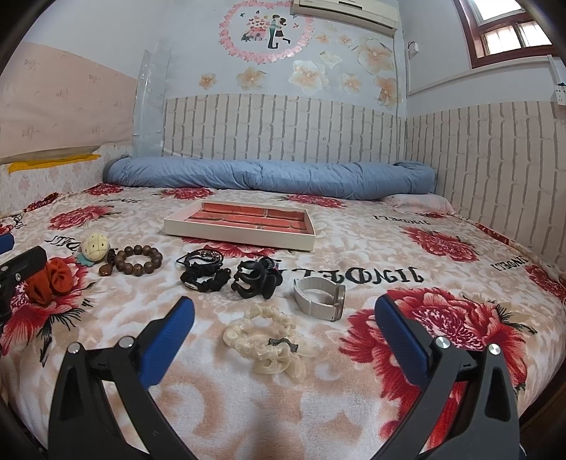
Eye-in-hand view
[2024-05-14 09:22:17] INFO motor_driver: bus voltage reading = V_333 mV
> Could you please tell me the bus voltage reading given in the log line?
V_333 mV
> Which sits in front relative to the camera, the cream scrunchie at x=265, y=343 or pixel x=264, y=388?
Pixel x=264, y=388 is closer to the camera.
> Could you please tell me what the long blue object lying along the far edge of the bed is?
A rolled-up blue blanket or quilt.
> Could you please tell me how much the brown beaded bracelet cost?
I'm sorry, but the bracelet's price can't be told from the photo.
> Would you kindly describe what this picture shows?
A gripper reaches over a bed with a floral cover, on which hair ties, a beaded bracelet, a white ring-shaped item and a shallow tray are laid out, with a rolled blue bundle behind them.
